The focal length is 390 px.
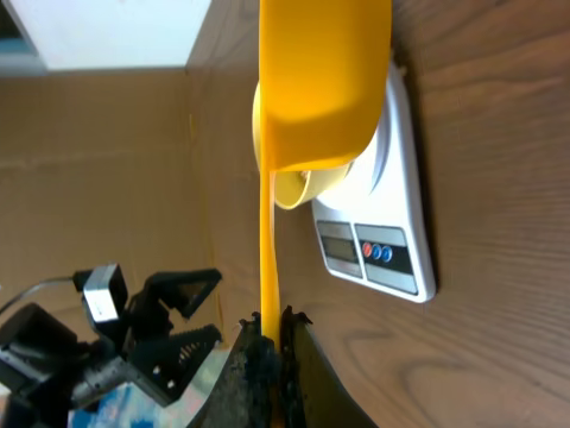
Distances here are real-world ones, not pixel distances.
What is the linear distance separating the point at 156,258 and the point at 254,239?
44.9 centimetres

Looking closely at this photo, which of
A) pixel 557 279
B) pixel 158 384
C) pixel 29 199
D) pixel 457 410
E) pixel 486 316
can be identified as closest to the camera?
pixel 557 279

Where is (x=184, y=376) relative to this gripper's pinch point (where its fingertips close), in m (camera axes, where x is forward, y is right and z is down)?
(0.258, -0.088, 0.116)

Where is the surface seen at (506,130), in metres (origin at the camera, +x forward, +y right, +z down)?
(0.230, 0.128, -0.049)

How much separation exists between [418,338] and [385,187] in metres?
0.133

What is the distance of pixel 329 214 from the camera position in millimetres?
392

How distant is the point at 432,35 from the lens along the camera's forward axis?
266mm

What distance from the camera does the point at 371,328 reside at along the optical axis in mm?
397

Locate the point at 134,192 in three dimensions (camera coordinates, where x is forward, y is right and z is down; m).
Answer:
(1.013, -0.405, -0.059)

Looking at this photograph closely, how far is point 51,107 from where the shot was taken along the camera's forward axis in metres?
0.935

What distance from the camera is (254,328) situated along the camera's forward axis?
0.297 ft

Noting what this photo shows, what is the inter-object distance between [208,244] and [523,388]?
3.041 feet

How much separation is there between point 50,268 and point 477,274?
3.265ft

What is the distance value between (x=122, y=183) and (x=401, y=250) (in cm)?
87.9

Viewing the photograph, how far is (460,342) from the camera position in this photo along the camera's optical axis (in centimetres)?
29.0

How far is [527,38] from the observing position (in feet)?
0.689

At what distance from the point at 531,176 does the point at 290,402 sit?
213 mm

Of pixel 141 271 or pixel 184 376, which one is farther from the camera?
pixel 141 271

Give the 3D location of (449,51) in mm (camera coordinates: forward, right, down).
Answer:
(256, 107, -106)

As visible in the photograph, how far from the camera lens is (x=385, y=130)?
0.931ft

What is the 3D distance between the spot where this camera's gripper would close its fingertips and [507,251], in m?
0.204

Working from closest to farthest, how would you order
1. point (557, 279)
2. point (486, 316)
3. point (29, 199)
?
1. point (557, 279)
2. point (486, 316)
3. point (29, 199)

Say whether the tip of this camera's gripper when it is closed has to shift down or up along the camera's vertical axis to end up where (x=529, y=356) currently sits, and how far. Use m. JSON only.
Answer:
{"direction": "down", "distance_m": 0.052}

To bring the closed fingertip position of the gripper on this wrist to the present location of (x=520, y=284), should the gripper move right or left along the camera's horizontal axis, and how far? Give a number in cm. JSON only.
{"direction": "right", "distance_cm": 14.6}

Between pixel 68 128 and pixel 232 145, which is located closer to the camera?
pixel 232 145

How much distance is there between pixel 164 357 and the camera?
13.42 inches

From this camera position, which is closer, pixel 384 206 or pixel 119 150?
pixel 384 206
